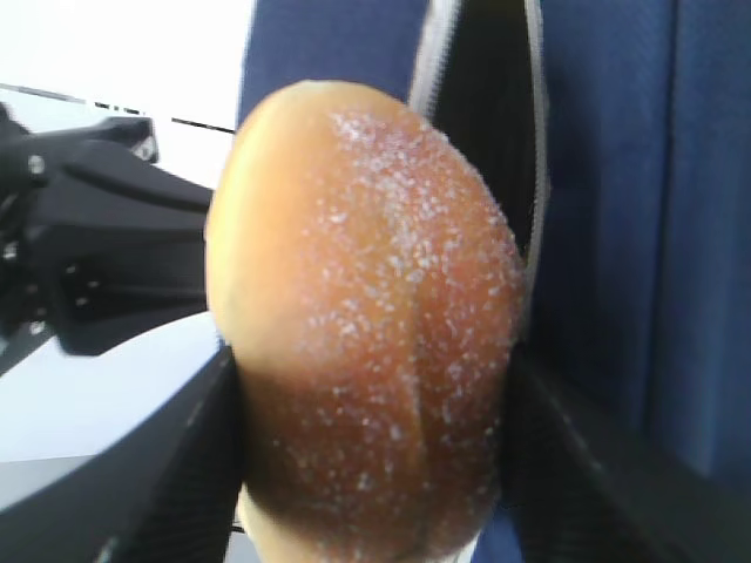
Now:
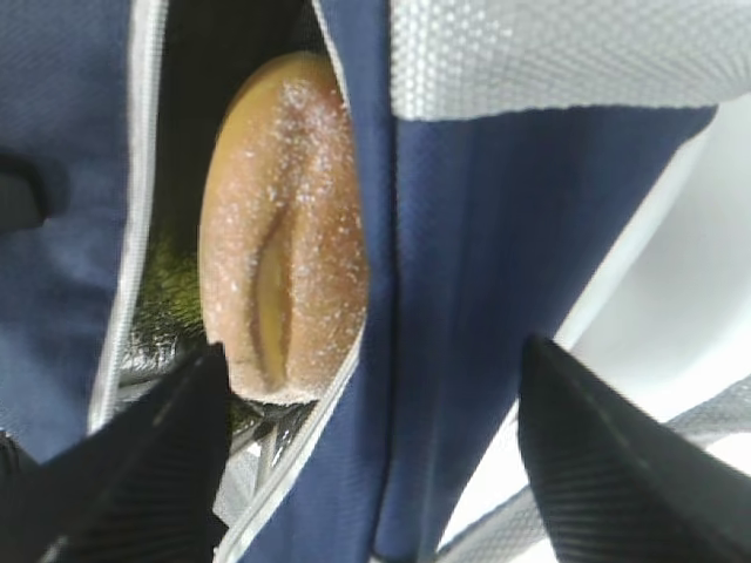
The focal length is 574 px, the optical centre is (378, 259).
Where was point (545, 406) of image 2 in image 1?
on the gripper
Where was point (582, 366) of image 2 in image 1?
on the gripper
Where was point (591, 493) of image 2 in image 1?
on the gripper
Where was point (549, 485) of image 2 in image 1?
on the gripper
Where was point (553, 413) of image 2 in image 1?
on the gripper
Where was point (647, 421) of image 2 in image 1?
on the gripper
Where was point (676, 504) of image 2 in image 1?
on the gripper
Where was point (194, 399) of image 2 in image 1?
on the gripper
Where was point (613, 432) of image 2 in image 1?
on the gripper
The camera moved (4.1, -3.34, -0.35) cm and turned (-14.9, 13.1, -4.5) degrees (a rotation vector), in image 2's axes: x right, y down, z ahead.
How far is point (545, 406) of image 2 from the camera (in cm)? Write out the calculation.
In image 1: it moves with the camera, so can't triangulate
Depth ≈ 10.2 cm
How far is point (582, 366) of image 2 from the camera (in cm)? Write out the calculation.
In image 1: it moves with the camera, so can't triangulate
Depth ≈ 10.4 cm
